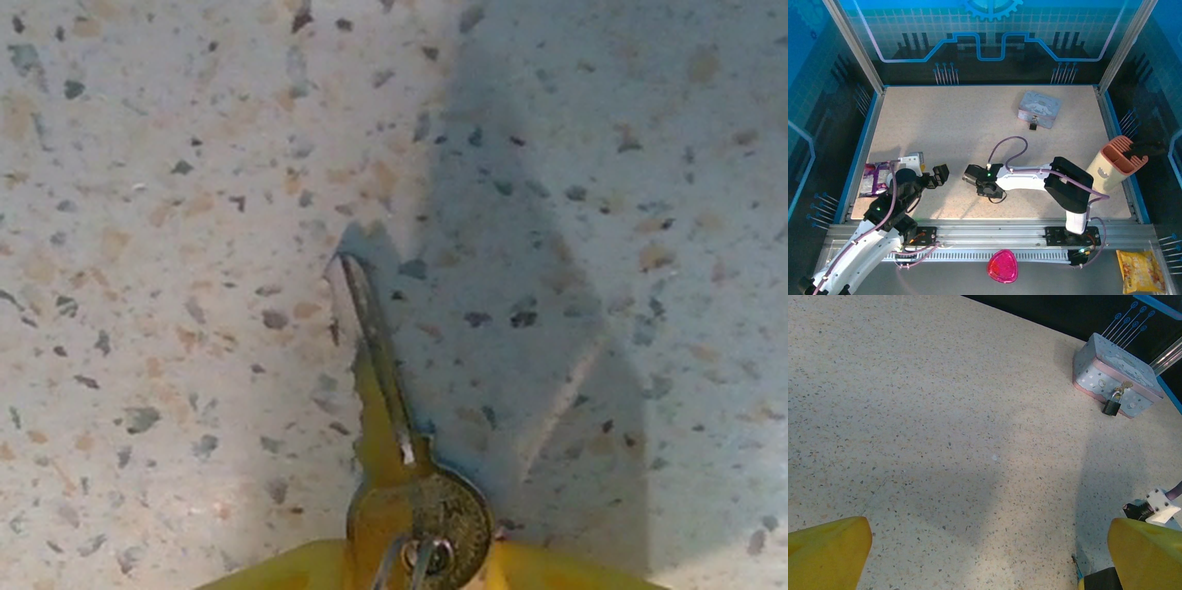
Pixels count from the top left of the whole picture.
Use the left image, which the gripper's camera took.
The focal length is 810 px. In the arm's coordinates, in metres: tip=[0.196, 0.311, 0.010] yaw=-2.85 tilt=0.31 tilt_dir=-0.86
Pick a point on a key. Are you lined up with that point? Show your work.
Key: pixel (378, 390)
Going straight down, the gripper lands at: (427, 584)
Error right in the picture ≈ -0.005 m
Error up in the picture ≈ 0.024 m
Picture right, in the arm's axes = (cos(yaw), sin(yaw)) = (cos(-2.85), sin(-2.85)) = (-0.958, -0.287)
Picture up, in the arm's axes = (-sin(yaw), cos(yaw)) = (0.287, -0.958)
Move = error right * picture right + error up * picture up = -0.005 * (-0.958, -0.287) + 0.024 * (0.287, -0.958) = (0.012, -0.022) m
Target = tip + move = (0.196, 0.311) + (0.012, -0.022) = (0.208, 0.289) m
Distance to move = sqrt(0.012^2 + (-0.022)^2) = 0.025 m
Lined up (within 0.02 m)? 0.025 >= 0.02, so no
